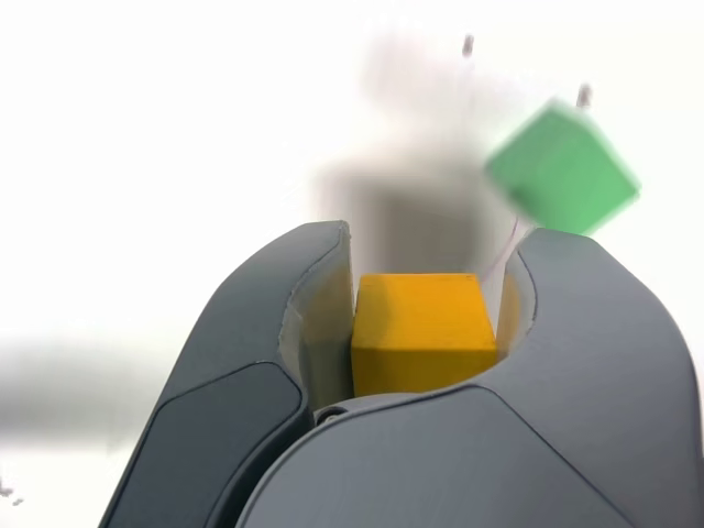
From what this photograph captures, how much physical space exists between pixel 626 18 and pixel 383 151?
0.112 m

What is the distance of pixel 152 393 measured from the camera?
0.989 feet

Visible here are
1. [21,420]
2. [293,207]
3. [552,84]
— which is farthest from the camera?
[21,420]

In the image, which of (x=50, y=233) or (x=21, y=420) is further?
(x=21, y=420)

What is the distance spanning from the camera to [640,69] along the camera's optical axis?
183 millimetres

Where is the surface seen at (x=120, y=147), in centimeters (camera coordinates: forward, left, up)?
(21.4, 11.5, 5.9)

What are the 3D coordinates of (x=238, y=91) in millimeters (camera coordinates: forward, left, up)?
(198, 51, 80)

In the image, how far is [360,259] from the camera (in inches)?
9.35

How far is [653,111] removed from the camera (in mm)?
191

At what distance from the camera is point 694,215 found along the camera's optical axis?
21.3 cm

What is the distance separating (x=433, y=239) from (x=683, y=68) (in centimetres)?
12.9

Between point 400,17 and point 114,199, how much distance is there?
6.69 inches

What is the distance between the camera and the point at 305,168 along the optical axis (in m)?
0.214

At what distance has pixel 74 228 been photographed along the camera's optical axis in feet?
0.783

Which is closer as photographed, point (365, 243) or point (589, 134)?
point (589, 134)

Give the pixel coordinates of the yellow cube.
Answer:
[424,330]

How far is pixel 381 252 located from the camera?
0.770 feet

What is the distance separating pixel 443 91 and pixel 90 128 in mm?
171
